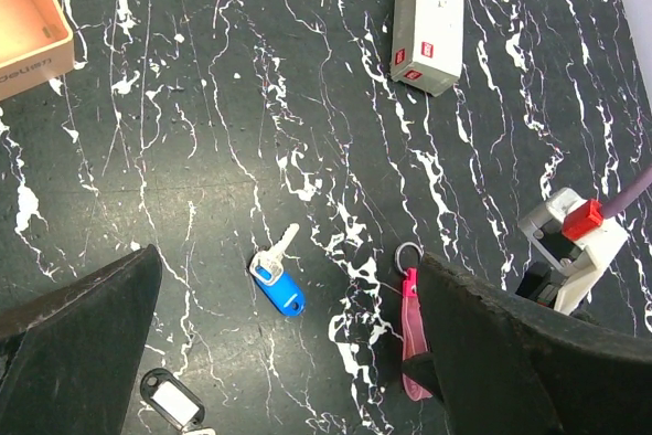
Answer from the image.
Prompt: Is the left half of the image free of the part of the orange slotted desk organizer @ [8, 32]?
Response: No

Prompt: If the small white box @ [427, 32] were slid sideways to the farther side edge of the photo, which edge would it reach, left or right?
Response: Left

